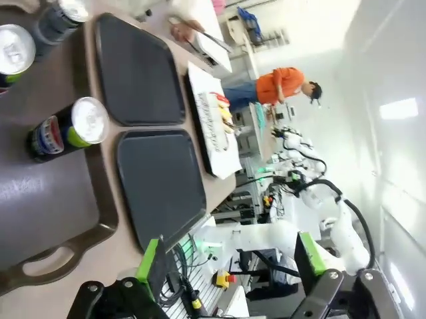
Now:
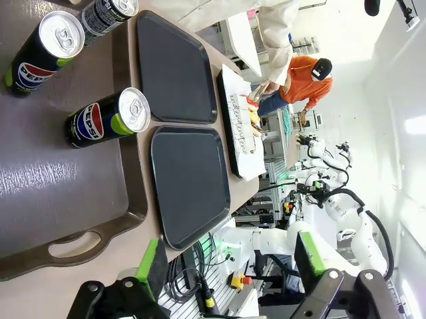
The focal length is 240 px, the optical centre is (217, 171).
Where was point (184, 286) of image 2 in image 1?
[168, 290]
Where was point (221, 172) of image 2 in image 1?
[194, 173]
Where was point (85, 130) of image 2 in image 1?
[46, 144]
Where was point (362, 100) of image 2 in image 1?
[335, 89]
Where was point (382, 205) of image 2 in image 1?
[363, 191]
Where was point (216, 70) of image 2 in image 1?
[183, 69]
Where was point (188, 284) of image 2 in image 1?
[172, 287]
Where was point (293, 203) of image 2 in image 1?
[272, 196]
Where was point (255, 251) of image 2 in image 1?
[238, 250]
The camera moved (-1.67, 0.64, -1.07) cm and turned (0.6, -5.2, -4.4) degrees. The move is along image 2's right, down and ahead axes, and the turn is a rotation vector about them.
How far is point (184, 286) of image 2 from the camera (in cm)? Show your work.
Same point in image 1: (168, 290)
Lens distortion: too large to triangulate
Estimated depth ≈ 74.9 cm
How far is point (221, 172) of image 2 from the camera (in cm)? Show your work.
Same point in image 1: (194, 173)
Lens distortion: small
With the camera's turn undone = (194, 173) rotated by (-0.6, 5.2, 4.4) degrees = (216, 175)
Parallax in x = 216 - 221 = -5 px, too small to triangulate
Estimated depth ≈ 73.9 cm
